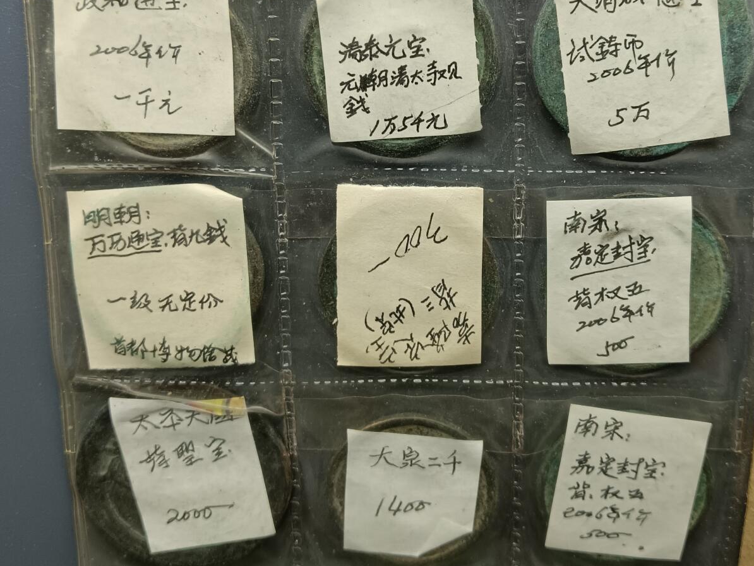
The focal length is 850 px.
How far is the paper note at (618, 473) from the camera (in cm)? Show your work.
Opposite edges: (640, 413), (616, 557)
Actual size ≈ 2.9 cm
Apparent size = √((640 - 616)² + (557 - 413)²) = 146 px
Distance from the camera = focal length × actual size / apparent size = 850 × 2.9 / 146 = 16.9 cm
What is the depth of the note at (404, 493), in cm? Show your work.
Opposite edges: (344, 492), (478, 491)
Actual size ≈ 2.7 cm
Apparent size = √((478 - 344)² + (492 - 491)²) = 134 px
Distance from the camera = focal length × actual size / apparent size = 850 × 2.7 / 134 = 17.1 cm
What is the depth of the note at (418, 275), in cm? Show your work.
Opposite edges: (409, 186), (409, 367)
Actual size ≈ 3.2 cm
Apparent size = 367 - 186 = 181 px
Distance from the camera = focal length × actual size / apparent size = 850 × 3.2 / 181 = 15.0 cm
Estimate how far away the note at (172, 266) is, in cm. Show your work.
Opposite edges: (72, 276), (248, 276)
Actual size ≈ 3.1 cm
Apparent size = 248 - 72 = 176 px
Distance from the camera = focal length × actual size / apparent size = 850 × 3.1 / 176 = 15.0 cm
